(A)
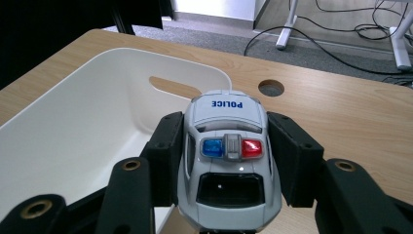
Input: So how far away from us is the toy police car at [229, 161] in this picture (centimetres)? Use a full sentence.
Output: The distance from the camera to the toy police car at [229, 161] comes out to 8.0 centimeters.
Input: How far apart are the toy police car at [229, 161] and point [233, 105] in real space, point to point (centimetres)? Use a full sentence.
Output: Point [233, 105] lies at a distance from the toy police car at [229, 161] of about 2.7 centimeters.
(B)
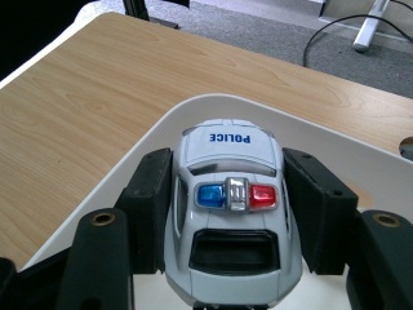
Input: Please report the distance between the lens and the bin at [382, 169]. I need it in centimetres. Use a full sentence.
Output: The distance from the camera to the bin at [382, 169] comes out to 15.6 centimeters.
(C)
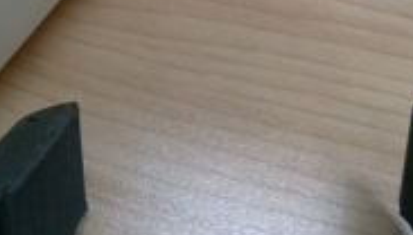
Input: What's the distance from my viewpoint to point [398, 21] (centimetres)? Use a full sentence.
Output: Looking through the camera, point [398, 21] is about 13.9 centimeters away.
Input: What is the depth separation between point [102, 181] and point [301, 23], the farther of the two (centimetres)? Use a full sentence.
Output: The depth offset of point [301, 23] relative to point [102, 181] is 2.7 centimeters.
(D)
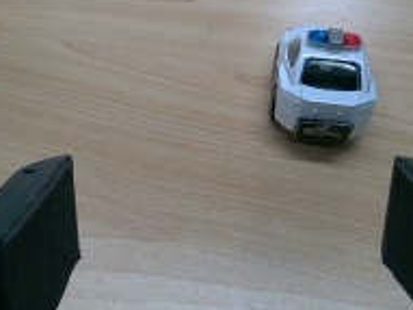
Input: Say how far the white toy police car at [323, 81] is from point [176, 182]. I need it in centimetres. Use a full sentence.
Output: Taking depth into account, the white toy police car at [323, 81] and point [176, 182] are 7.2 centimeters apart.
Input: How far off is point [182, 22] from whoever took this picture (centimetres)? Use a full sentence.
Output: Point [182, 22] sits 25.3 centimeters from the camera.
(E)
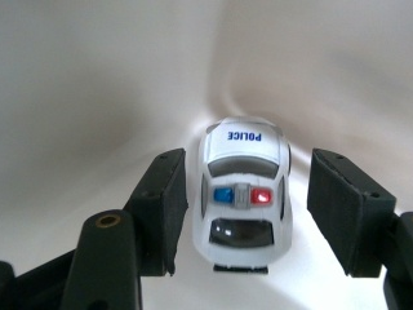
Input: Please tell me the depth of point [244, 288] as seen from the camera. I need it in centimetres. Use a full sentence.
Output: Relative to the camera, point [244, 288] sits at a depth of 13.3 centimeters.
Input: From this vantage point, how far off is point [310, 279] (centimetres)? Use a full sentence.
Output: Relative to the camera, point [310, 279] sits at a depth of 13.1 centimeters.
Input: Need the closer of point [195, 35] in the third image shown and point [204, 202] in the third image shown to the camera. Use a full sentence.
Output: Of point [204, 202] in the third image shown and point [195, 35] in the third image shown, the one nearer the lens is point [204, 202] in the third image shown.
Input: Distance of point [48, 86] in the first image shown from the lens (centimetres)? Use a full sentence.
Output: In camera coordinates, point [48, 86] in the first image shown has a depth of 46.0 centimeters.
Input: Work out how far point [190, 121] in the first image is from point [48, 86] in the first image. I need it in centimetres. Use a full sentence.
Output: Going straight from point [190, 121] in the first image to point [48, 86] in the first image covers 50.5 centimeters.
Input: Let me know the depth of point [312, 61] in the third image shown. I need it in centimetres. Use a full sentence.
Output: The image puts point [312, 61] in the third image shown at a depth of 12.9 centimeters.
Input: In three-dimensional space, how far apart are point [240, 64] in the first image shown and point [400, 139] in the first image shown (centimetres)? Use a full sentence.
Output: The Euclidean distance from point [240, 64] in the first image shown to point [400, 139] in the first image shown measures 30.9 centimeters.
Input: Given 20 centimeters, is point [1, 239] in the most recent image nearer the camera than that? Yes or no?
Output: yes
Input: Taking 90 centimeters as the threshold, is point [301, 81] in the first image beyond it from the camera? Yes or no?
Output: no
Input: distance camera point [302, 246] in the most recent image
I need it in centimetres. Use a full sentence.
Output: Point [302, 246] in the most recent image sits 13.2 centimeters from the camera.
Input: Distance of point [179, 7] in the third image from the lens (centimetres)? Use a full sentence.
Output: The range from the camera to point [179, 7] in the third image is 13.5 centimeters.
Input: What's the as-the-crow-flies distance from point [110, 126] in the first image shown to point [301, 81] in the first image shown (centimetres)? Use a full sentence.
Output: The real-world distance between point [110, 126] in the first image shown and point [301, 81] in the first image shown is approximately 35.9 centimeters.
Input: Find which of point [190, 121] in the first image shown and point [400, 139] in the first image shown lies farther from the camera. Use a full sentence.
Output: Seen from the camera, of point [190, 121] in the first image shown and point [400, 139] in the first image shown the further one is point [400, 139] in the first image shown.
